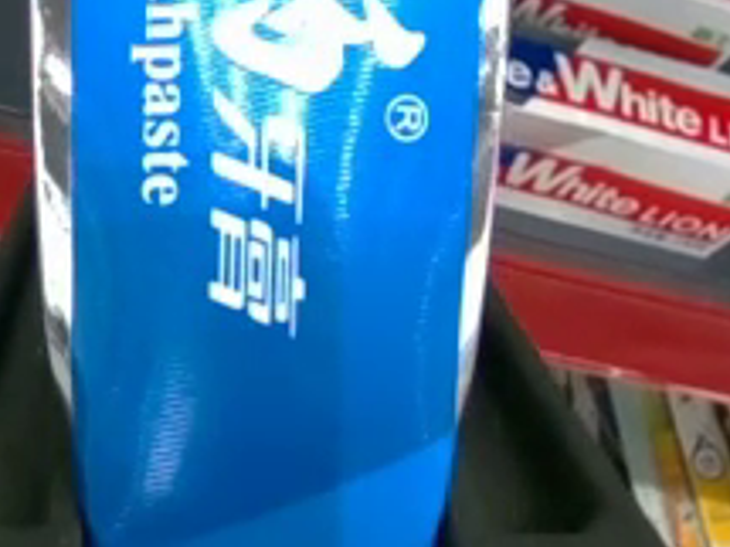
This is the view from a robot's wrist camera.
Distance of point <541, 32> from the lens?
40.9 cm
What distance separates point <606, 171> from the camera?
41.8 cm
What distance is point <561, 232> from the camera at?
44.0 cm
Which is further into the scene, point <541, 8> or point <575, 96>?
point <541, 8>
